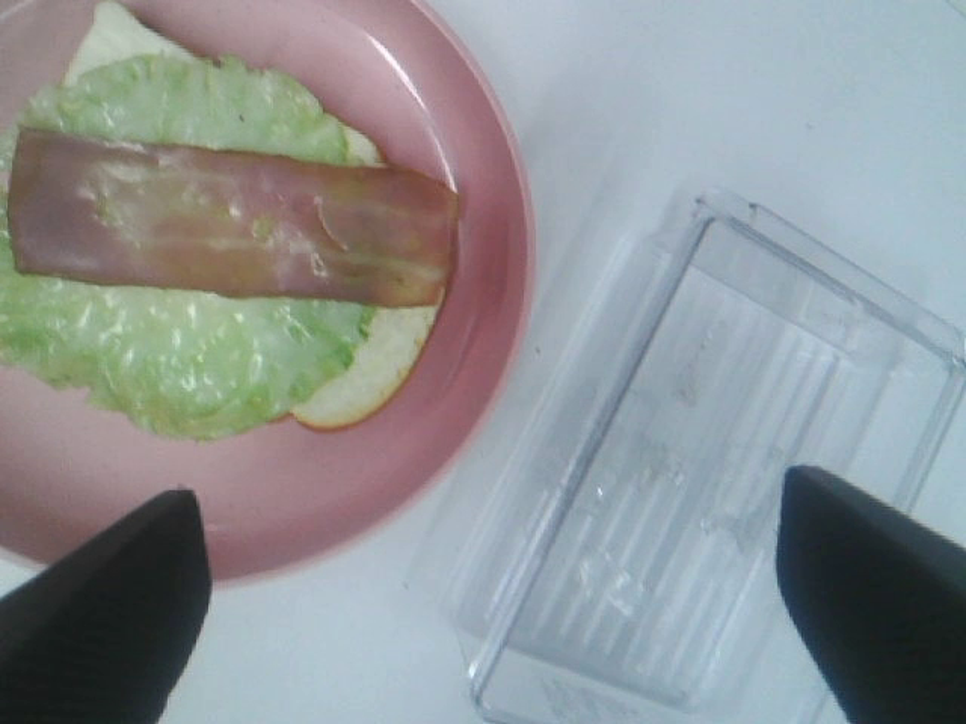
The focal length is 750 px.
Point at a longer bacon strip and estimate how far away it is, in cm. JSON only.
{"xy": [101, 211], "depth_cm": 21.7}
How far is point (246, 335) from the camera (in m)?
0.237
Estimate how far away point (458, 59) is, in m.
0.245
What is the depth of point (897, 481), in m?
0.351
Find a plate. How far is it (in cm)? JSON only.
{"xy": [287, 490], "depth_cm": 26.2}
